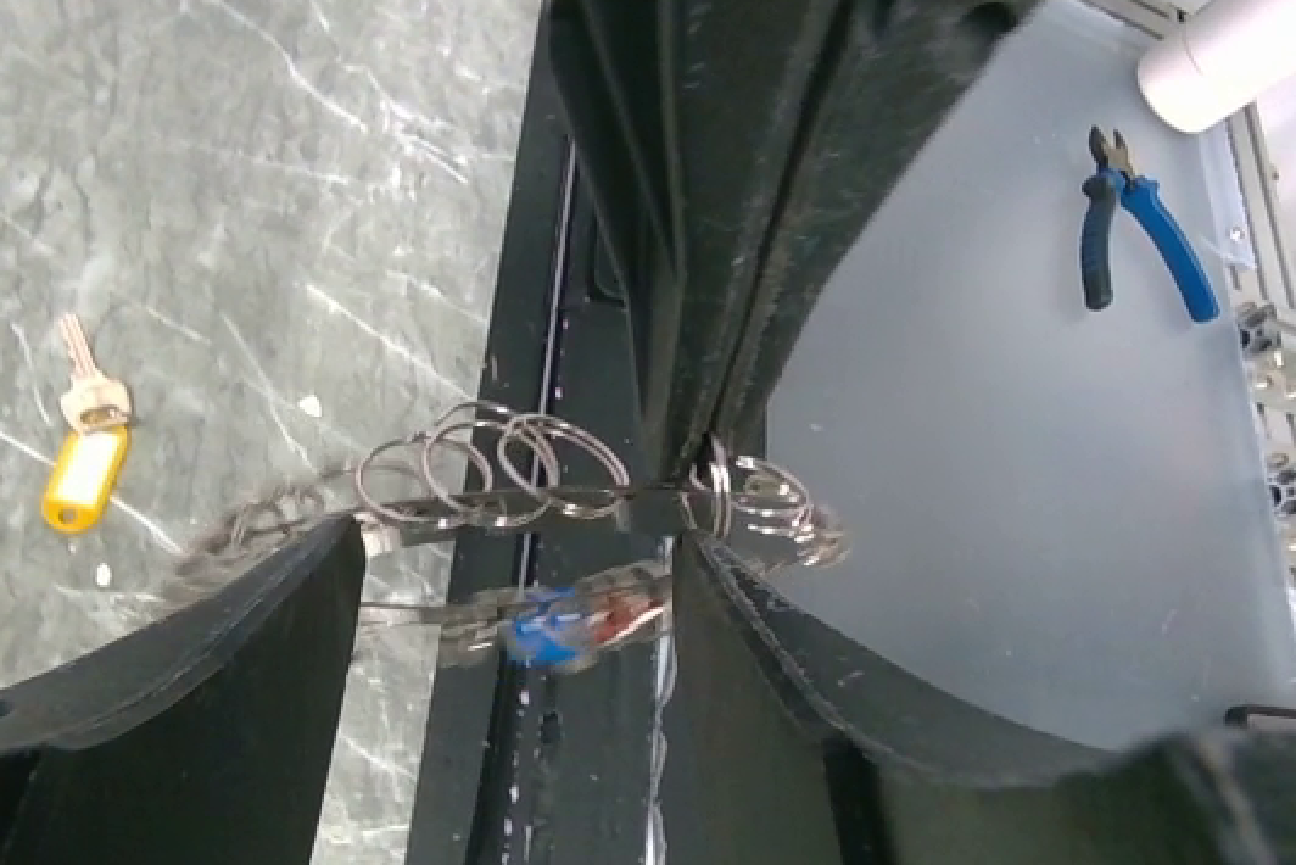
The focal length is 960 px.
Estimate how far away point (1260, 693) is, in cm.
55.8
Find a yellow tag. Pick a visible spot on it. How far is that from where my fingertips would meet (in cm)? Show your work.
Where the fingertips would meet: at (514, 546), depth ≈ 14.9 cm
Yellow tag: at (93, 456), depth ≈ 37.3 cm
Ahead = object depth - fingertip depth = 37.3 - 14.9 = 22.4 cm
Right of the fingertips ≈ -17.4 cm
Down from the fingertips ≈ -0.8 cm
Total distance = √(ahead² + right² + down²) = √(22.4² + (-17.4)² + (-0.8)²) = 28.4 cm
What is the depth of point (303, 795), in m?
0.120
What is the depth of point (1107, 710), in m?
0.512
